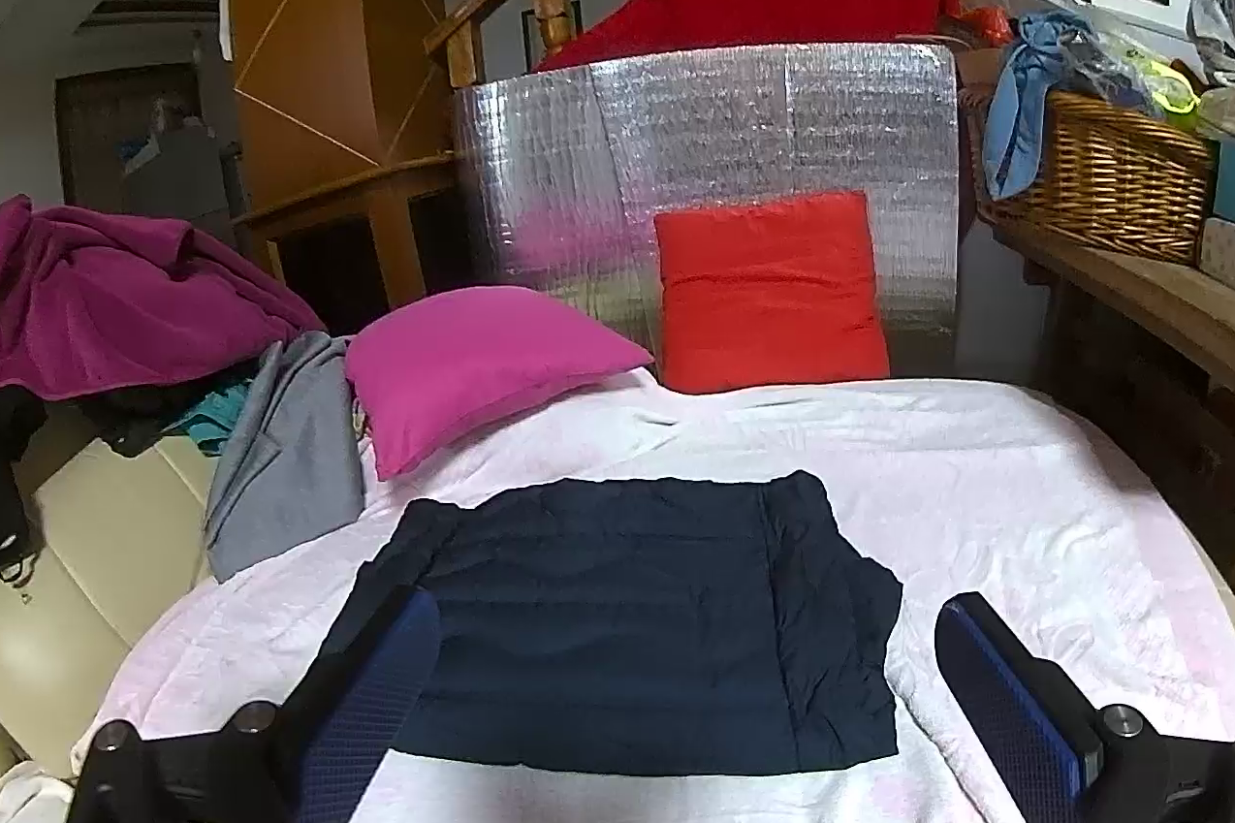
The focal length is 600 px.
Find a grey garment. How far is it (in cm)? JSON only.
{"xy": [294, 450], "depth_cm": 71.2}
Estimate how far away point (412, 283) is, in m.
0.995
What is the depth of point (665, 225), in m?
1.062
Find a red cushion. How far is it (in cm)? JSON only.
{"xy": [769, 285], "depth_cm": 97.6}
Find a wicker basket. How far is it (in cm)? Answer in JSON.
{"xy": [1107, 179], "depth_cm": 57.9}
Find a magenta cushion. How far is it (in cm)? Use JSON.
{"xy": [477, 353], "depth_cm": 72.4}
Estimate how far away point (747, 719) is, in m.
0.355
